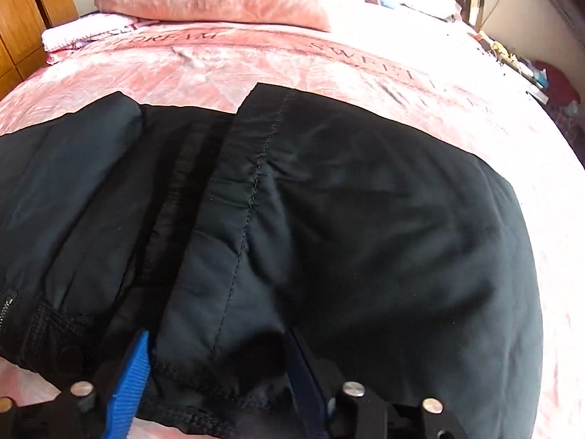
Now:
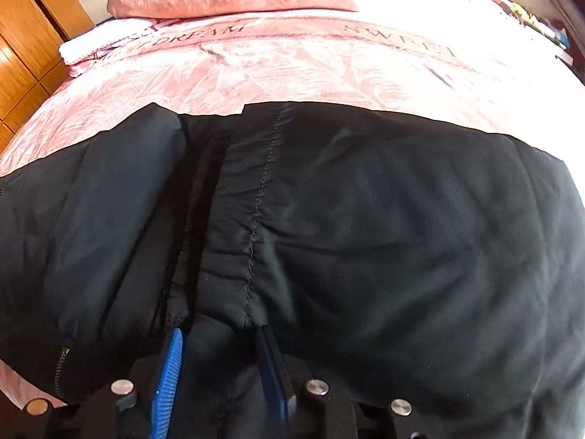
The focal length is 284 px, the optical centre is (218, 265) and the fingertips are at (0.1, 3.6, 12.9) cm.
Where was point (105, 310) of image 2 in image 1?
[49, 263]
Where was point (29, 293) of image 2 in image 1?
out of view
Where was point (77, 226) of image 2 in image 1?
[35, 190]
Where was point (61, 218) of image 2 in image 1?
[21, 183]
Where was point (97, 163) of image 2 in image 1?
[59, 139]
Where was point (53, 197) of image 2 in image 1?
[16, 166]
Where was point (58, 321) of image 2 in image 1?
[5, 273]
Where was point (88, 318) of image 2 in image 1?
[34, 270]
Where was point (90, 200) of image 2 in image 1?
[48, 169]
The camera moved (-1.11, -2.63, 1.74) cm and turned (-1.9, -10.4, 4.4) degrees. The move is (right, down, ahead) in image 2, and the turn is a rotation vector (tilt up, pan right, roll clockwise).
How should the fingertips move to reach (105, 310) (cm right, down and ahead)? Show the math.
Match in image 1: (49, 263)
Lens distortion: large, but it has little effect on this depth
Without the rotation = (49, 263) rotated by (1.9, 10.4, -4.4) degrees = (113, 264)
Shift in y = 264 − 310 = -46 px
Pixels from centre = 264 − 265 = -1 px
Depth = (focal length × move down − pixels from centre × move ahead) / shift = (284 × (-2.63) − (-1) × 1.74) / (-46) = (-746.92 − (-1.74)) / (-46) = -745.18 / (-46) = 16.2 cm
Right of the camera ≈ -6.9 cm
Down from the camera ≈ 2.7 cm
From the fingertips = (right, down, depth) − fingertips = (-6.9, 2.7, 16.2) − (0.1, 3.6, 12.9) = (-7.0, -0.9, 3.3) cm
If I closed now, would that point be between the fingertips? no
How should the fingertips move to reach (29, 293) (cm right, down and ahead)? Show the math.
Match in image 1: out of view, so can't triangulate
Depth by eye ≈ 18.5 cm
Right of the camera ≈ -14.7 cm
Down from the camera ≈ 2.2 cm
From the fingertips = (right, down, depth) − fingertips = (-14.7, 2.2, 18.5) − (0.1, 3.6, 12.9) = (-14.8, -1.4, 5.6) cm
If I closed now, would that point be between the fingertips? no
